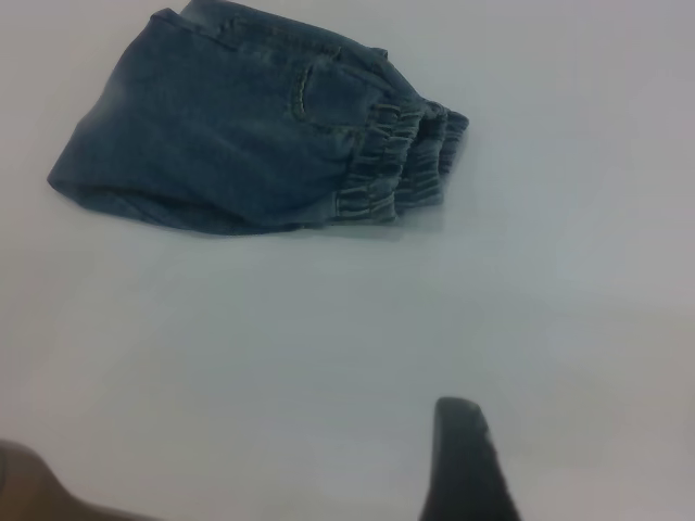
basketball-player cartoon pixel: basketball-player cartoon not visible
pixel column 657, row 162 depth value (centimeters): 54
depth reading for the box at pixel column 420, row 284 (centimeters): not found
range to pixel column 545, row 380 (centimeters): 44
